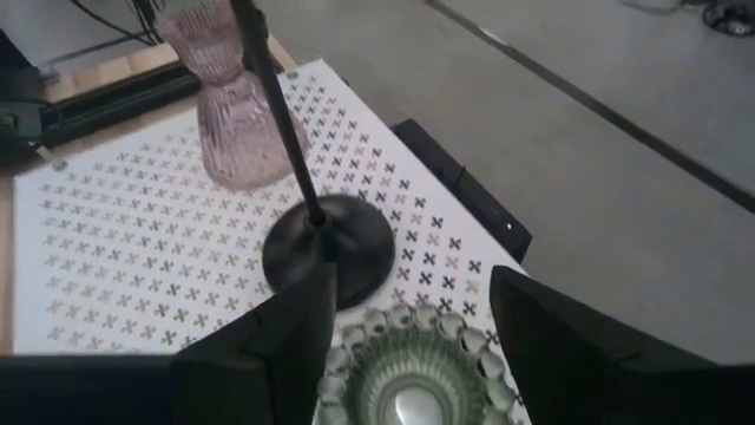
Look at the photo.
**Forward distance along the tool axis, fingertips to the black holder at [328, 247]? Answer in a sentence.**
Measured along the approach axis, the fingertips are short of the black holder at [328, 247] by 7.1 centimeters.

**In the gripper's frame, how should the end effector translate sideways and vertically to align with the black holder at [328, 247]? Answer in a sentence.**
In gripper coordinates, pointing the fingers straight at the black holder at [328, 247] calls for a shift of 3.5 centimeters to the left and 2.3 centimeters down.

